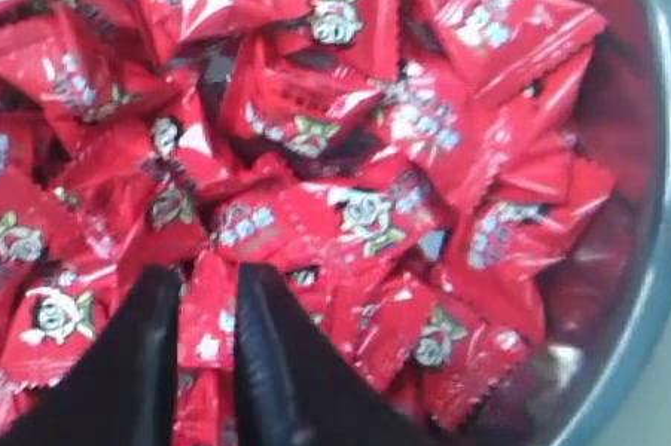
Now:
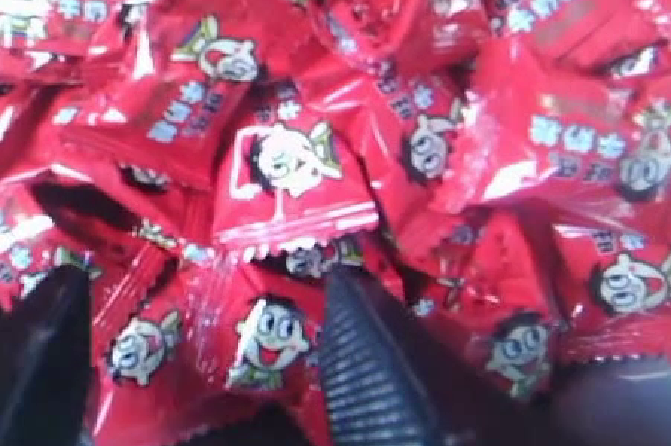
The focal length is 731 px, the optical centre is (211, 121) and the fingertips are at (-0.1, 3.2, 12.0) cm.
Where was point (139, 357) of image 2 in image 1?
out of view
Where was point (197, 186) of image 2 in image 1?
out of view
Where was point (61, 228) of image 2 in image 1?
out of view
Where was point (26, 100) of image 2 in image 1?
out of view
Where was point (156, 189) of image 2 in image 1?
out of view
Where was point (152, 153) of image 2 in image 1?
out of view
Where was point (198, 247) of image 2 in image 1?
out of view
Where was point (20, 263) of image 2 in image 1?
out of view
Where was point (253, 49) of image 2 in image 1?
[41, 235]
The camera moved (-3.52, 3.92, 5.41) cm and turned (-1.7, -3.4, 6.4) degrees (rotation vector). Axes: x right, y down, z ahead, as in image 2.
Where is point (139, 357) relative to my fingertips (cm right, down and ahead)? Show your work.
In image 1: out of view, so can't triangulate
Estimated depth ≈ 14.1 cm
Right of the camera = (x - centre x) · depth / focal length = (139 - 211) · 14.1 / 731 = -1.4 cm
Down from the camera = (y - centre y) · depth / focal length = (357 - 121) · 14.1 / 731 = 4.6 cm
From the fingertips = (right, down, depth) - fingertips = (-1.4, 4.6, 14.1) - (-0.1, 3.2, 12.0) = (-1.3, 1.4, 2.1) cm
If I closed now, would that point be between the fingertips? no
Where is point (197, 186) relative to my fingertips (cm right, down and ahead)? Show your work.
In image 1: out of view, so can't triangulate
Estimated depth ≈ 13.5 cm
Right of the camera = (x - centre x) · depth / focal length = (197 - 211) · 13.5 / 731 = -0.3 cm
Down from the camera = (y - centre y) · depth / focal length = (186 - 121) · 13.5 / 731 = 1.2 cm
From the fingertips = (right, down, depth) - fingertips = (-0.3, 1.2, 13.5) - (-0.1, 3.2, 12.0) = (-0.2, -2.0, 1.5) cm
If I closed now, would that point be between the fingertips? no
